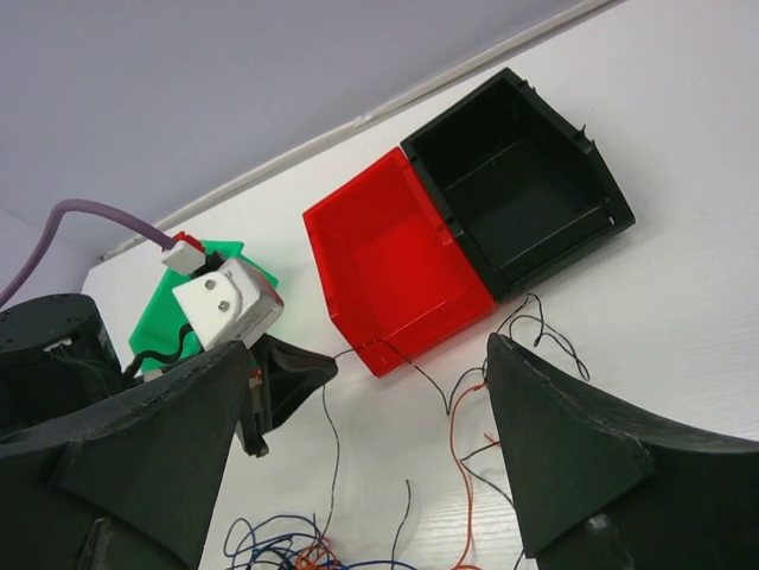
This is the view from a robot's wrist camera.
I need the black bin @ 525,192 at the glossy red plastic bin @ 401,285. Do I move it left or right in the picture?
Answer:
left
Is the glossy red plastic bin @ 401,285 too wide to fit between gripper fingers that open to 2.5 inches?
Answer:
yes
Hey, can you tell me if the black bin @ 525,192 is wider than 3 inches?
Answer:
yes
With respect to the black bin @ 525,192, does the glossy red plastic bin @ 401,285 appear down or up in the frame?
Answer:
down
